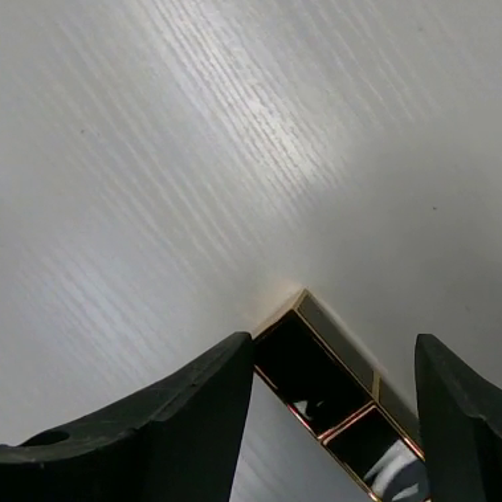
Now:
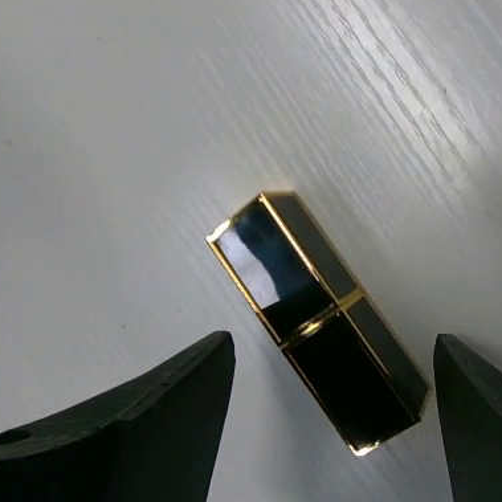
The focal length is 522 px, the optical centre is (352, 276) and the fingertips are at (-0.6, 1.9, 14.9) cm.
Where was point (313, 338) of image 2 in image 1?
[350, 428]
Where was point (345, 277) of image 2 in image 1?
[365, 366]
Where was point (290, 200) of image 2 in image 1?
[307, 302]
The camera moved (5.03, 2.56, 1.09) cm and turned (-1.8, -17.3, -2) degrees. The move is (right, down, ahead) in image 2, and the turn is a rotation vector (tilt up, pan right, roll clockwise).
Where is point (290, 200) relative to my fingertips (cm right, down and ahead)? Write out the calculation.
Same point in image 1: (307, 302)
Lens distortion: small
Without the rotation = (307, 302) rotated by (1.8, 17.3, 2) degrees = (466, 287)
Disparity in x = 466 − 290 = 176 px
Pixels from centre = 466 − 352 = 114 px
Depth = (focal length × move right − pixels from centre × move ahead) ÷ disparity = (522 × 5.03 − 114 × 1.09) ÷ 176 = (2625.66 − 124.26) ÷ 176 = 2501.4 ÷ 176 = 14.2 cm
Right of the camera = (x − centre x) × depth ÷ focal length = (290 − 352) × 14.2 ÷ 522 = -1.7 cm
Down from the camera = (y − centre y) × depth ÷ focal length = (200 − 276) × 14.2 ÷ 522 = -2.1 cm
Offset = (right, down, depth) − fingertips = (-1.7, -2.1, 14.2) − (-0.6, 1.9, 14.9) = (-1.1, -4.0, -0.7) cm
Is that point where the fingertips would close? no
